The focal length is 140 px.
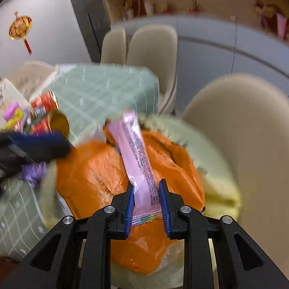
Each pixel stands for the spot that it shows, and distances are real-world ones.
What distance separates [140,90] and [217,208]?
301mm

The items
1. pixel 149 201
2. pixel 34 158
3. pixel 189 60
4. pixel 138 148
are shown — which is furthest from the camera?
pixel 189 60

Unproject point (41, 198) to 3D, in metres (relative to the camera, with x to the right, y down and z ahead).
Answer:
(-0.192, 0.097, 0.188)

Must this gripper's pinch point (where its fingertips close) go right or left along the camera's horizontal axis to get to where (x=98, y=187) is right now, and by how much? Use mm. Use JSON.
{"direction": "left", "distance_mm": 44}

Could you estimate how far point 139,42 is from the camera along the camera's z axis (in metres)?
0.71

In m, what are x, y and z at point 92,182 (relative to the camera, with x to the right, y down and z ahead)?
(-0.046, 0.033, 0.114)

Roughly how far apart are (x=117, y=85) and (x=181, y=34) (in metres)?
0.79

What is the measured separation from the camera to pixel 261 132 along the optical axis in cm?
11.5

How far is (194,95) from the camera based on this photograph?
105.0 centimetres

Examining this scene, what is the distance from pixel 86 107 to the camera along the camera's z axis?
32.4cm

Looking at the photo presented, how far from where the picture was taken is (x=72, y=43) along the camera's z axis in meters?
1.48

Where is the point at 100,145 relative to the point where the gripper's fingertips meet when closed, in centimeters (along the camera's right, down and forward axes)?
(-4.8, -4.0, 0.9)

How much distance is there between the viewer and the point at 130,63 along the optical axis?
85.6cm

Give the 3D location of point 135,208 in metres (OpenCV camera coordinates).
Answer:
(-0.007, 0.050, 0.099)

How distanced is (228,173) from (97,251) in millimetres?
160

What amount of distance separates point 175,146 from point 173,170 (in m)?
0.03

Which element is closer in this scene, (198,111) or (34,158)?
(34,158)

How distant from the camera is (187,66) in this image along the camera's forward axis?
896 mm

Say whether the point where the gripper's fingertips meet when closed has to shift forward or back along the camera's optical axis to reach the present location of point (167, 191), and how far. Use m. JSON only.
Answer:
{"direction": "back", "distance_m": 0.033}

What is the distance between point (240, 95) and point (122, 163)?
0.17 m

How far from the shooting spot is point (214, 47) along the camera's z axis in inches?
25.07

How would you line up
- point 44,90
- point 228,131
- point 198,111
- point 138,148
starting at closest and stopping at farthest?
point 138,148 → point 228,131 → point 198,111 → point 44,90

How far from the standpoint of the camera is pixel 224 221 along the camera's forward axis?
5.8cm

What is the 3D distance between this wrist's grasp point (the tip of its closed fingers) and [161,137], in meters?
0.05

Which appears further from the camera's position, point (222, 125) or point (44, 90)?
point (44, 90)

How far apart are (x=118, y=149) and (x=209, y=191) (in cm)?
10.9
